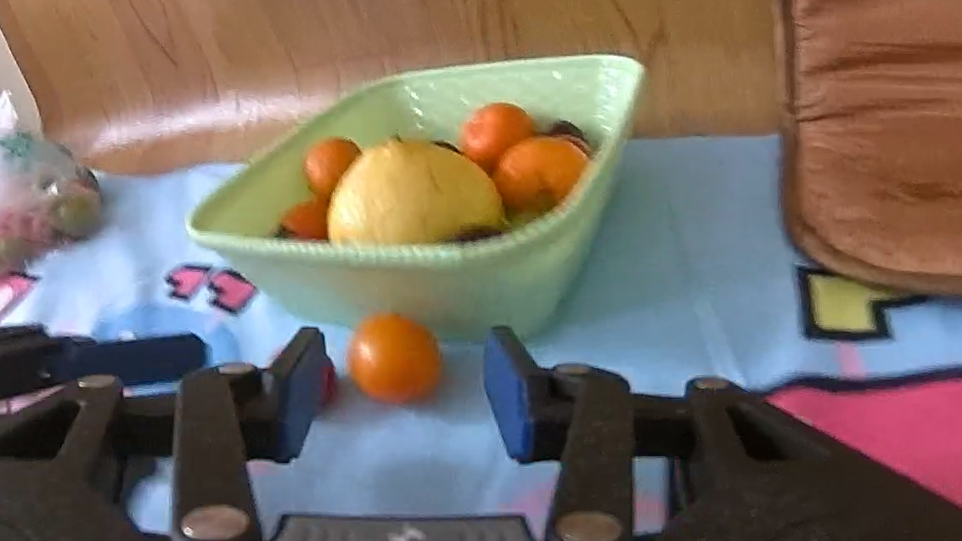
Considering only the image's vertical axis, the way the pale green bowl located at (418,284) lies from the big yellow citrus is down.
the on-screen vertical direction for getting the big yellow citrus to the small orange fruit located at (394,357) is down
